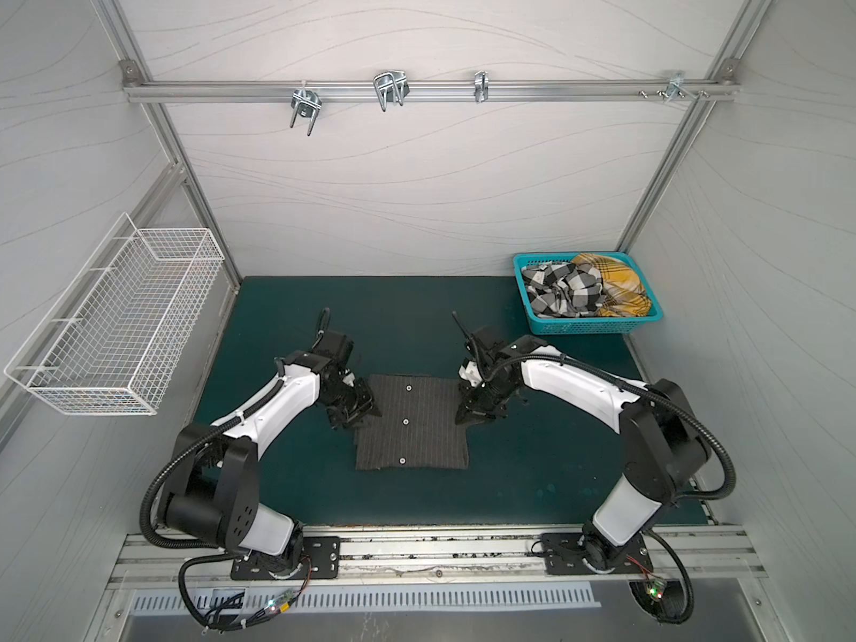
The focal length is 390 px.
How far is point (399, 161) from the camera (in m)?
0.966
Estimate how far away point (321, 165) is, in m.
0.983
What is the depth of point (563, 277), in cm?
109.5
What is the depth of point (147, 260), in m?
0.804
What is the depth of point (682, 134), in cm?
91.2
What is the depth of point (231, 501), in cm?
43.0
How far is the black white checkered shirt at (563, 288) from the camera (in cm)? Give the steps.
Actual size ≈ 17.0 cm
Edges: (563, 259), (563, 318)
Size in pixels = 318 - 259 = 59 px
Distance = focal length × actual size / size in pixels = 390 × 17.0 / 59 = 112.4 cm
